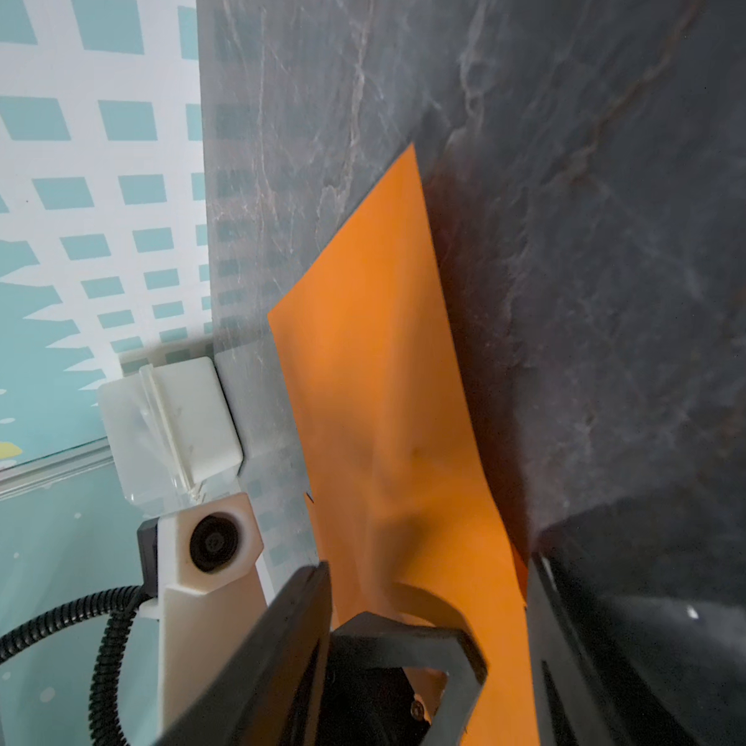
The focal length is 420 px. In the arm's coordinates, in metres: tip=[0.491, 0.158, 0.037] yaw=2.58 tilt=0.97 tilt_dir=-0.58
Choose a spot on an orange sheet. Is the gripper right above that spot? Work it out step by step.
Orange sheet: pixel (413, 545)
Where the gripper would land: (504, 546)
Error right in the picture ≈ -0.041 m
Error up in the picture ≈ -0.035 m
Picture right, in the arm's axes = (cos(yaw), sin(yaw)) = (cos(2.58), sin(2.58)) = (-0.846, 0.533)
Picture up, in the arm's axes = (-sin(yaw), cos(yaw)) = (-0.533, -0.846)
Move = error right × picture right + error up × picture up = -0.041 × (-0.846, 0.533) + (-0.035) × (-0.533, -0.846) = (0.053, 0.008) m
New position = tip + move = (0.491, 0.158) + (0.053, 0.008) = (0.544, 0.166) m
Distance to move = √(0.053² + 0.008²) = 0.054 m
Lined up (within 0.02 m)? 0.054 ≥ 0.02, so no
